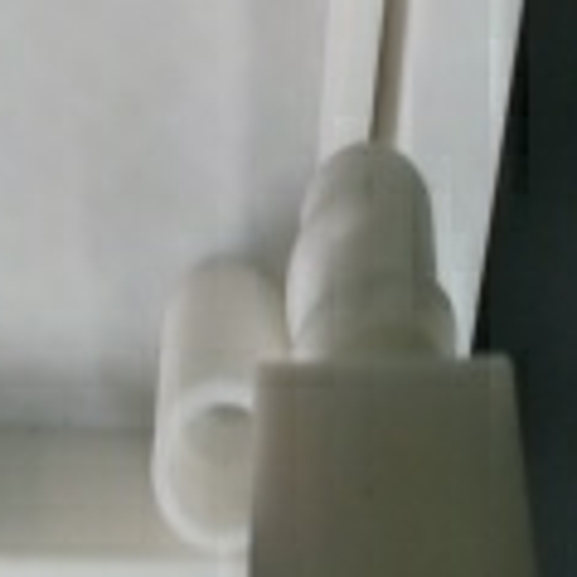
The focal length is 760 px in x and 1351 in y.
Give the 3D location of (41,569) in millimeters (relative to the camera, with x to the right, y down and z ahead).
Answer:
(-58, 37, 183)

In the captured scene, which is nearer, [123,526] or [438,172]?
[438,172]

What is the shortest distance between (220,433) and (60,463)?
0.149 ft

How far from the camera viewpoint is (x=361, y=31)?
150 millimetres

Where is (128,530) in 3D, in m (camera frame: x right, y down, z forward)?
(-0.039, 0.033, 0.188)

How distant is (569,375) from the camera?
20.9cm

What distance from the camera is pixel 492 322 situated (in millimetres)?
200

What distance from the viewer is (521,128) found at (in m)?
0.180

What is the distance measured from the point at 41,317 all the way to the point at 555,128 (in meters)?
0.126

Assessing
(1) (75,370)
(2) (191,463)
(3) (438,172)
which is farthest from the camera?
(1) (75,370)

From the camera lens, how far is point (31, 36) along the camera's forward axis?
0.167 m

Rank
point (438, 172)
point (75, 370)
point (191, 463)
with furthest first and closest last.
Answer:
1. point (75, 370)
2. point (191, 463)
3. point (438, 172)

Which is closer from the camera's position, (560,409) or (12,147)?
(12,147)

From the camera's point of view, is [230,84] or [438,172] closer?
[438,172]

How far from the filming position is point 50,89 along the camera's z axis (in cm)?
17.1

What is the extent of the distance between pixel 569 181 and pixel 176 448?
0.102 m

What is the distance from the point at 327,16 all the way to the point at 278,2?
11 millimetres

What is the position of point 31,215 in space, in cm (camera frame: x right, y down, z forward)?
(-5.9, -0.9, 18.2)

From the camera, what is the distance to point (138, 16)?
0.166 m

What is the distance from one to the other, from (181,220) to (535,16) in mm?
85

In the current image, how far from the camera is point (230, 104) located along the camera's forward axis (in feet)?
0.570

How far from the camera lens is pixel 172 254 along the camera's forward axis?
187 mm
